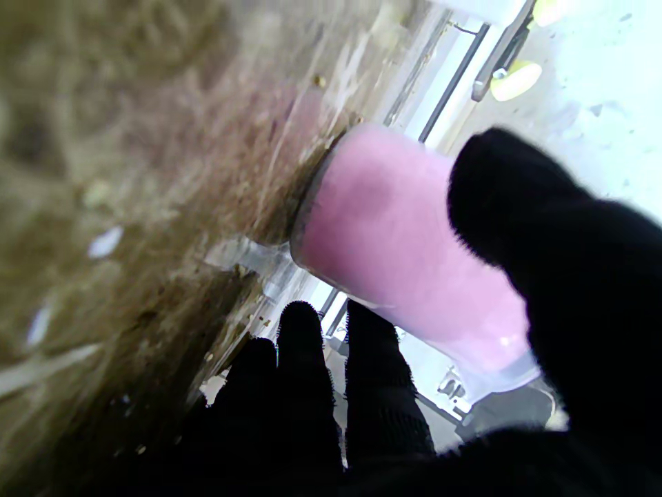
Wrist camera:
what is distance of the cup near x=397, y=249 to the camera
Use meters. The z-distance from the camera to the cup near x=397, y=249 is 0.111 meters.
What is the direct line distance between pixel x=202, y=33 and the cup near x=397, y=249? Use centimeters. Pixel x=202, y=33 and the cup near x=397, y=249 are 8.2 centimeters apart.
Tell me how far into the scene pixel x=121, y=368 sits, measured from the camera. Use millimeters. Pixel x=121, y=368 appears at a camera distance of 62 millimeters.
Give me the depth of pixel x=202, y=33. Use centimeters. The z-distance from the camera to pixel x=202, y=33 is 3.9 centimeters.
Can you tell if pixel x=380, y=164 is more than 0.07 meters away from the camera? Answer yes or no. Yes.
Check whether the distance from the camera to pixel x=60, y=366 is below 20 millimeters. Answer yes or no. No.
